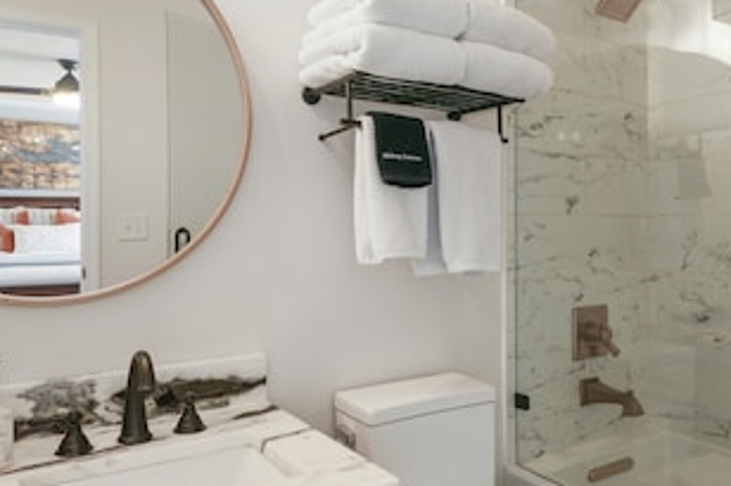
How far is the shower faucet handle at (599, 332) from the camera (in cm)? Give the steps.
Opposite edges: (595, 304), (595, 358)
True span ≈ 17.6 cm
Span in the image = 358 - 304 = 54 px
Focal length ≈ 580 px
Distance = focal length * true span / span in the image = 580 * 17.6 / 54 = 189.0 cm
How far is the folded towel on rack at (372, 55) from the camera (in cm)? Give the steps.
Opposite edges: (299, 57), (464, 55)
True span ≈ 36.9 cm
Span in the image = sqrt((464 - 299)^2 + (57 - 55)^2) = 165 px
Distance = focal length * true span / span in the image = 580 * 36.9 / 165 = 129.7 cm
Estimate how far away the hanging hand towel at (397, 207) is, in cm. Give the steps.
Opposite edges: (367, 114), (367, 265)
True span ≈ 36.8 cm
Span in the image = 265 - 114 = 151 px
Distance = focal length * true span / span in the image = 580 * 36.8 / 151 = 141.4 cm
